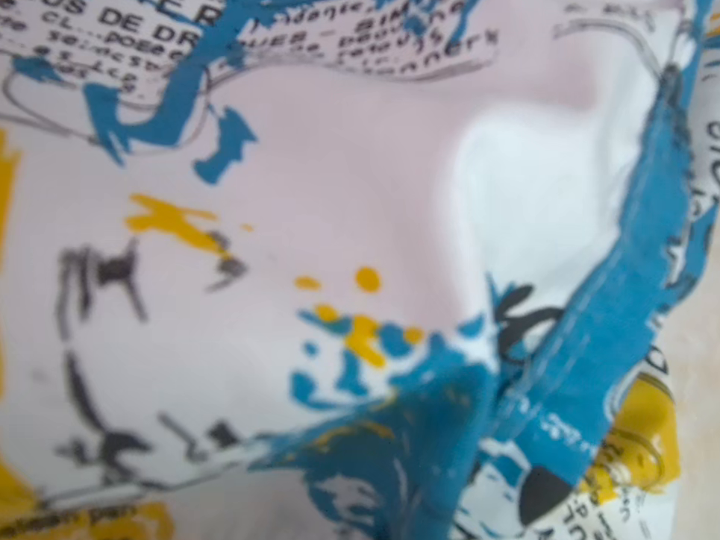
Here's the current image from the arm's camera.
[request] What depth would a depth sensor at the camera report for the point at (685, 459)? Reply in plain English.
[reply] Around 6.8 in.
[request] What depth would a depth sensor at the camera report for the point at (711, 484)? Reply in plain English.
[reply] Around 6.9 in.
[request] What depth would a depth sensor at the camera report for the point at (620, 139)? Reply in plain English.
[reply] Around 2.4 in.
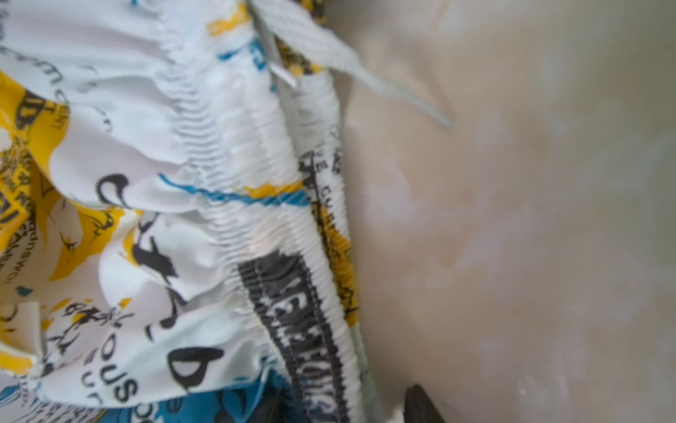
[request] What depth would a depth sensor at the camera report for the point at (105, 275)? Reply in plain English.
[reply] Around 3.7 in.
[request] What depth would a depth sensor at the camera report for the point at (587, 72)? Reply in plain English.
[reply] Around 2.6 in.
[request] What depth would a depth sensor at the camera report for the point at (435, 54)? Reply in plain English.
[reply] Around 2.9 in.
